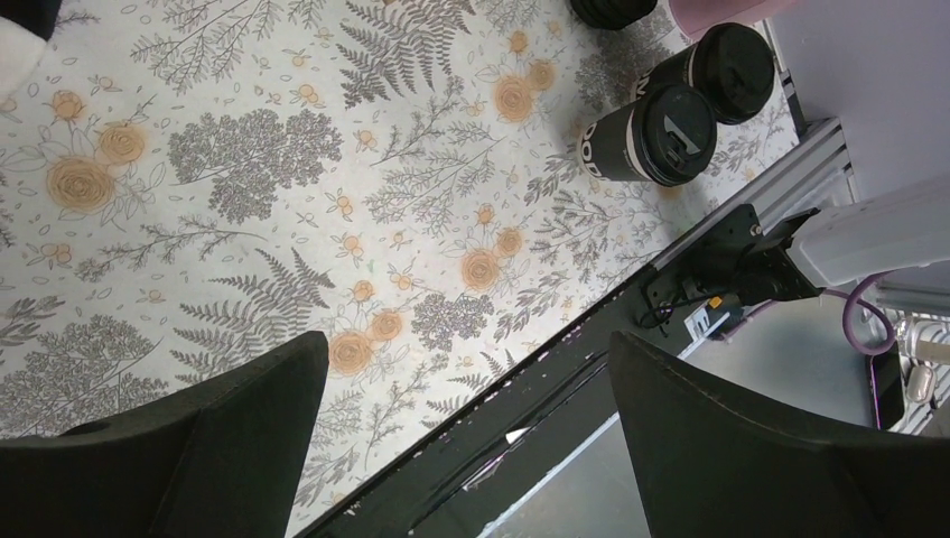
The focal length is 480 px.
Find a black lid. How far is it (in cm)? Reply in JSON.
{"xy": [734, 66], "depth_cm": 42.9}
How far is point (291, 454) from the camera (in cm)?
11.9
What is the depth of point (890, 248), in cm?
37.5
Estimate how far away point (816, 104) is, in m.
0.695
